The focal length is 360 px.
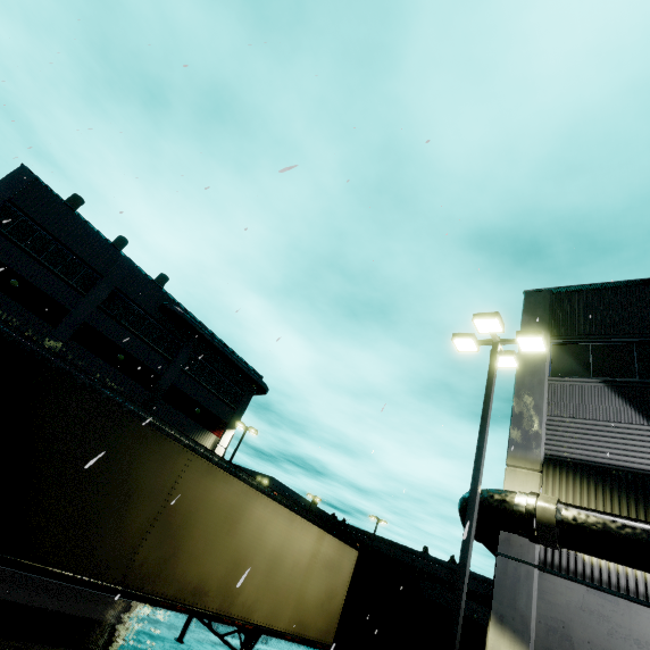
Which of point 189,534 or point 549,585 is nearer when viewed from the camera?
point 189,534

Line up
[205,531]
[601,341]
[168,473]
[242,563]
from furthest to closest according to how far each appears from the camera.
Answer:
[601,341]
[242,563]
[205,531]
[168,473]

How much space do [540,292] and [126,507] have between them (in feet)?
52.1

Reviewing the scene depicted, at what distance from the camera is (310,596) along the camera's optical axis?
34.5ft

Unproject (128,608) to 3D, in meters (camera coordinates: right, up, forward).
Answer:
(-5.61, -8.05, 10.48)

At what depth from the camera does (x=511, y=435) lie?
489 inches

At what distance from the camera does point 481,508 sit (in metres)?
10.6

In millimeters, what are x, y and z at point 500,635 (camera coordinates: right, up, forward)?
(4359, -7761, 9629)

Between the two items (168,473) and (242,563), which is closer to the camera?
(168,473)

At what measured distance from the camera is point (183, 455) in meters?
7.72

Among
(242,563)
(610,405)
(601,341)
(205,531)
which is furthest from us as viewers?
(601,341)

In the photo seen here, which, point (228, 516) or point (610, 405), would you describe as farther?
point (610, 405)

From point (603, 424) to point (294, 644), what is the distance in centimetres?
1518

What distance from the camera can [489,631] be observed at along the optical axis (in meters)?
9.79

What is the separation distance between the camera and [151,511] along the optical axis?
7164 mm

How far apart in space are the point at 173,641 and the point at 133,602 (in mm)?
2176

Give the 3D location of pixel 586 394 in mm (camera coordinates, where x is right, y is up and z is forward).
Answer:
(8429, -2234, 12222)

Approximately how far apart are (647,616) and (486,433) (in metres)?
5.01

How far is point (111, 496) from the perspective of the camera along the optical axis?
21.7 ft

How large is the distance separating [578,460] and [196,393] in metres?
27.3

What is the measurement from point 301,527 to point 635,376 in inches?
445

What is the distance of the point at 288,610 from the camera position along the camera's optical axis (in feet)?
32.3

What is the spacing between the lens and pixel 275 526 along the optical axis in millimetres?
9628
